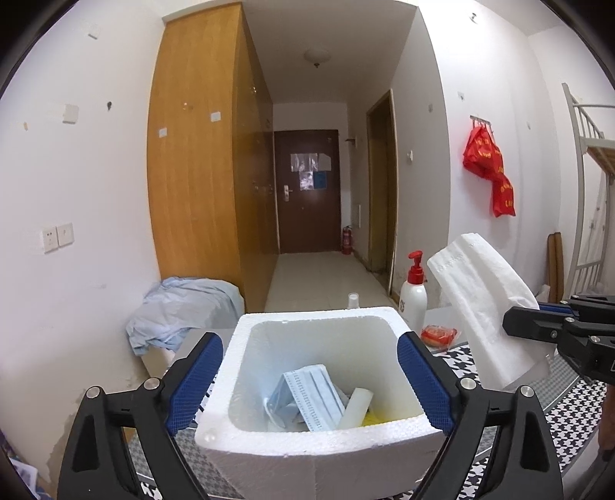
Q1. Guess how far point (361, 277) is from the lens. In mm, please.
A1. About 2799 millimetres.

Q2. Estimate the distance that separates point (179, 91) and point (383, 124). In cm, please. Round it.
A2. About 218 centimetres.

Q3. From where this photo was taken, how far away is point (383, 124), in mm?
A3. About 2288 millimetres.

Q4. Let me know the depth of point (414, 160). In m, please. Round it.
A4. About 1.56 metres.

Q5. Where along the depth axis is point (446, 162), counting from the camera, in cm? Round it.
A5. About 117 centimetres.

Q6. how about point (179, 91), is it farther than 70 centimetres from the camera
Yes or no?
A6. Yes.

